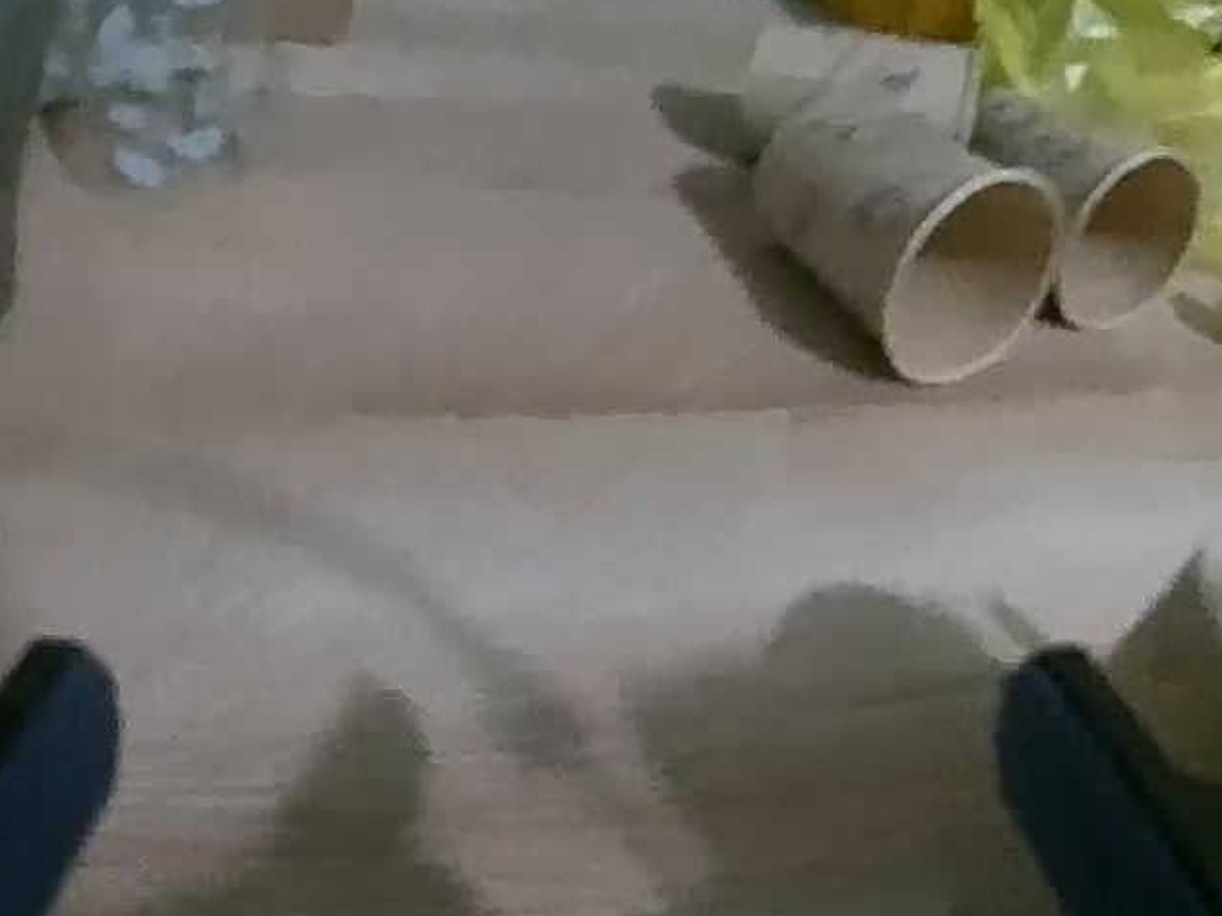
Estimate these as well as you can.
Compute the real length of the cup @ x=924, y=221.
Roughly 10.3 centimeters
